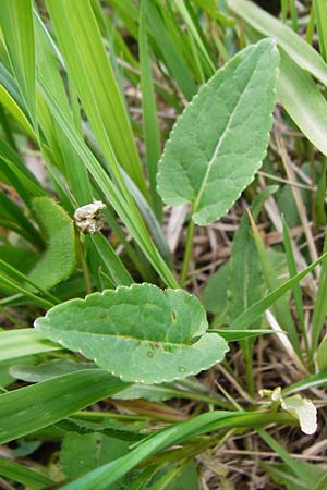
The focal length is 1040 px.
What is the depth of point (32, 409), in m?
0.287
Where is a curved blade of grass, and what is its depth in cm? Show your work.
Location: (109, 190)
Opposite edges: (37, 81), (174, 285)
Apparent span = √((174 − 37)² + (285 − 81)²) = 246 px
Real span ≈ 7.4 cm
Distance from the camera = focal length × real span / apparent span = 1040 × 7.4 / 246 = 31.3 cm
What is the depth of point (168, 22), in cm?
37.0
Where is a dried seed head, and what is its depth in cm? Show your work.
Location: (89, 217)
Opposite edges: (81, 230), (100, 201)
Apparent span = √((100 − 81)² + (230 − 201)²) = 35 px
Real span ≈ 1.0 cm
Distance from the camera = focal length × real span / apparent span = 1040 × 1.0 / 35 = 29.7 cm
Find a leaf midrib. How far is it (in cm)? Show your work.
Location: (222, 138)
Opposite edges: (193, 213), (258, 58)
Apparent span = √((258 − 193)² + (213 − 58)²) = 168 px
Real span ≈ 5.5 cm
Distance from the camera = focal length × real span / apparent span = 1040 × 5.5 / 168 = 34.0 cm
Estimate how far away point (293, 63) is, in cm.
35.8
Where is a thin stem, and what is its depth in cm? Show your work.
Location: (188, 250)
Opposite edges: (182, 286), (192, 208)
Apparent span = √((192 − 182)² + (286 − 208)²) = 79 px
Real span ≈ 2.7 cm
Distance from the camera = focal length × real span / apparent span = 1040 × 2.7 / 79 = 35.5 cm
